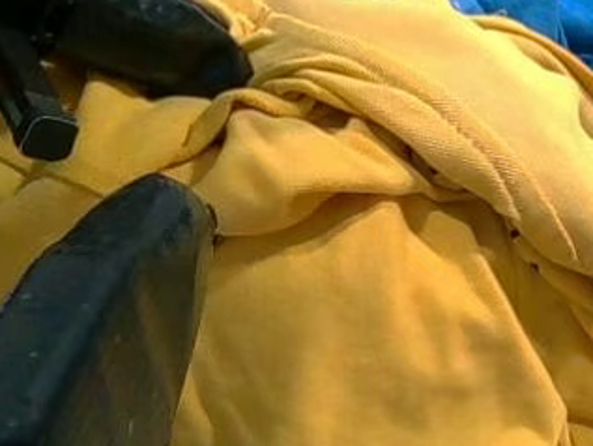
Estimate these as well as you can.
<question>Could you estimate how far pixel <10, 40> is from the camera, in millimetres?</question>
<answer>Around 204 mm.</answer>
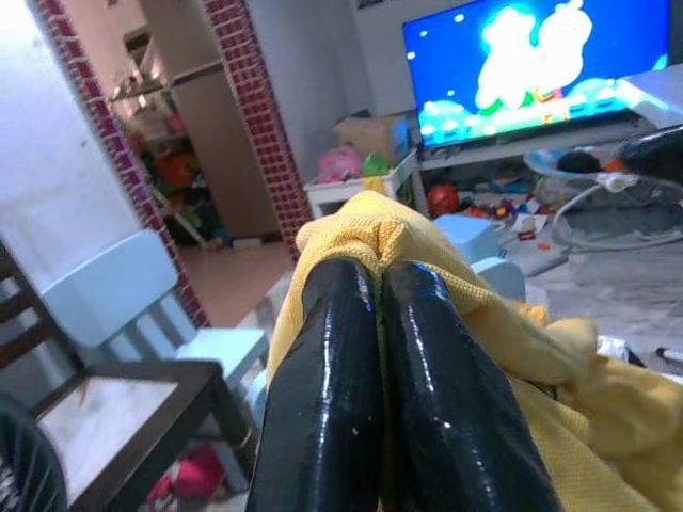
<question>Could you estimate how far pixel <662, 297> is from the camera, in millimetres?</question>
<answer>Around 1302 mm.</answer>
